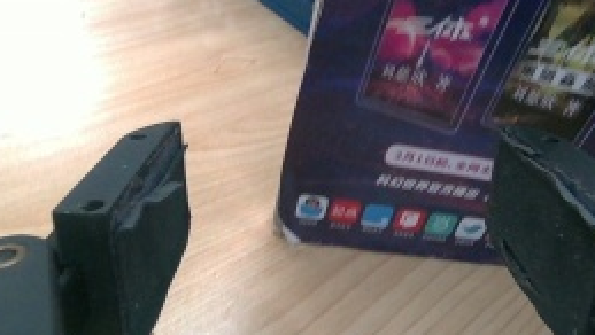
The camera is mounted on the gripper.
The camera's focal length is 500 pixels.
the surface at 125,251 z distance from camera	7.3 cm.
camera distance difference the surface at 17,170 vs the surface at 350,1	8.6 cm.
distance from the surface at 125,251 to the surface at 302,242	15.7 cm.
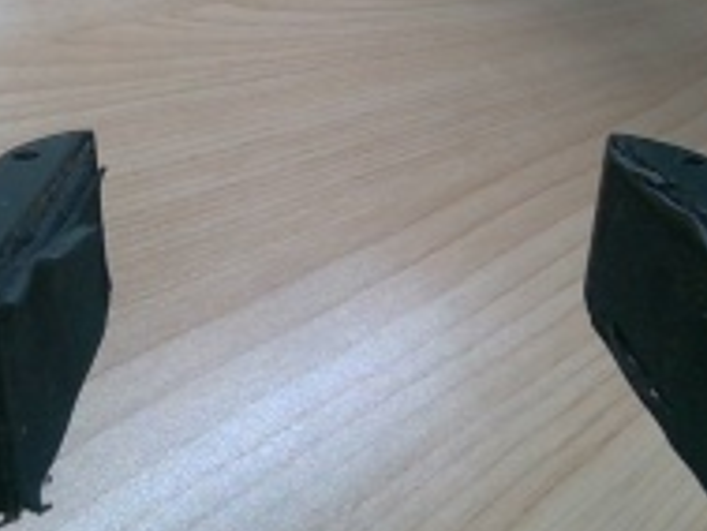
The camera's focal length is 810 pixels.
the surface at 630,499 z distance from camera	19.2 cm.
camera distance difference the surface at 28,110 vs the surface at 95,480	5.2 cm.
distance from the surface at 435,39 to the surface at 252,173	10.5 cm.
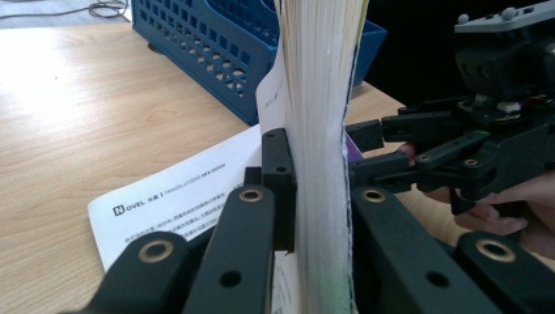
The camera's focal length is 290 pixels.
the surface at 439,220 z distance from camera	27.4 cm.
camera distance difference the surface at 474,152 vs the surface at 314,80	9.3 cm.
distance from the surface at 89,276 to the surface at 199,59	24.8 cm.
